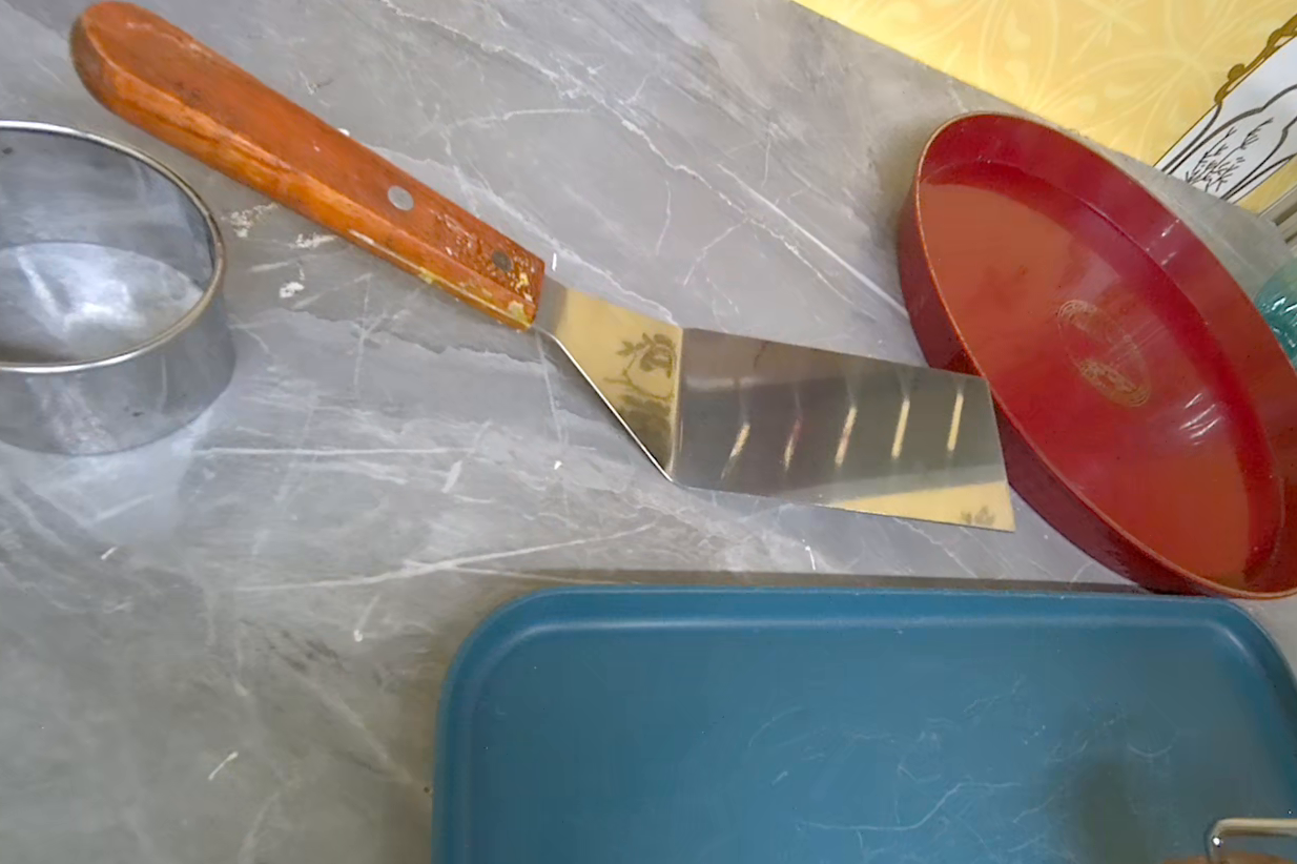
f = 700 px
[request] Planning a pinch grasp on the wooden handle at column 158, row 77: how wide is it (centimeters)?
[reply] approx. 2.4 centimetres
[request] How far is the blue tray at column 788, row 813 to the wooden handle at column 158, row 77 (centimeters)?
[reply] approx. 24.2 centimetres
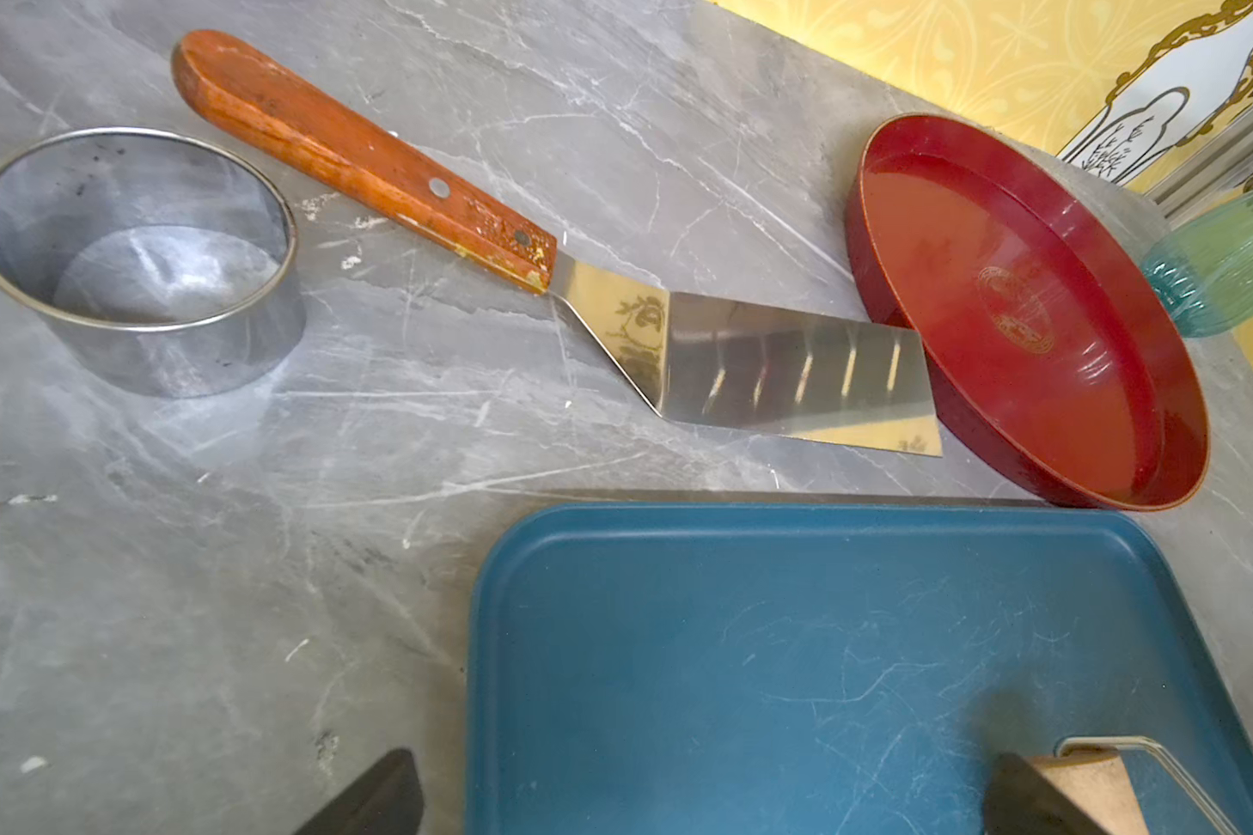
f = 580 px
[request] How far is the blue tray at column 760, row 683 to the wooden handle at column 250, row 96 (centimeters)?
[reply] approx. 24.1 centimetres
